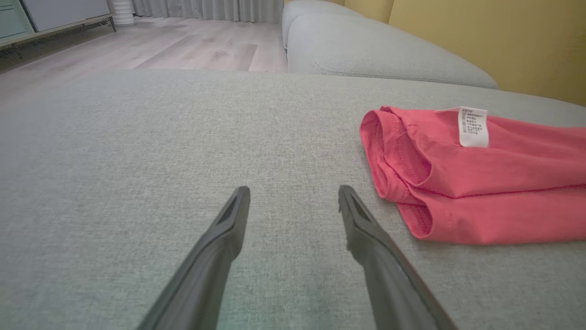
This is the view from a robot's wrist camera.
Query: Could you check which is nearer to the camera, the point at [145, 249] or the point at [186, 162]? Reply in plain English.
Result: The point at [145, 249] is closer to the camera.
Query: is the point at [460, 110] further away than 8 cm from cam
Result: yes
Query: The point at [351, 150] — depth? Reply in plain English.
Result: Around 20 cm.
